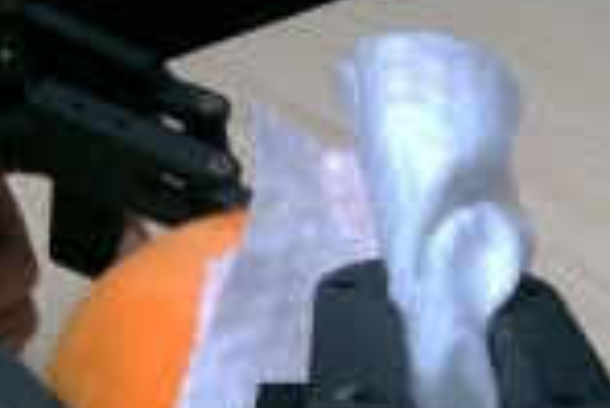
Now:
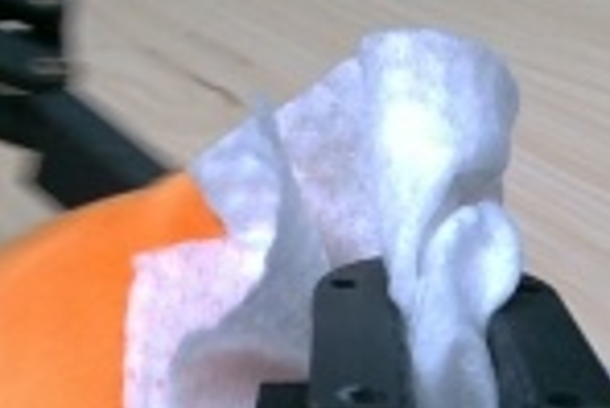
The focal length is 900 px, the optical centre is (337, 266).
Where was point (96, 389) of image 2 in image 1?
out of view
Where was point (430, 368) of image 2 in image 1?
moved
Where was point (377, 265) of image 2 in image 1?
moved
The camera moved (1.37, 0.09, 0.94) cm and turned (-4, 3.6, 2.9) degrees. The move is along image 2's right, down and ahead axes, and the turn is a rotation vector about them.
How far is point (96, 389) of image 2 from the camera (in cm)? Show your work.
Same point in image 1: out of view, so can't triangulate
Estimated depth: about 11.2 cm
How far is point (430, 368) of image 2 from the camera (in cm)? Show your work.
Same point in image 1: it moved, so can't triangulate
Estimated depth: about 8.8 cm
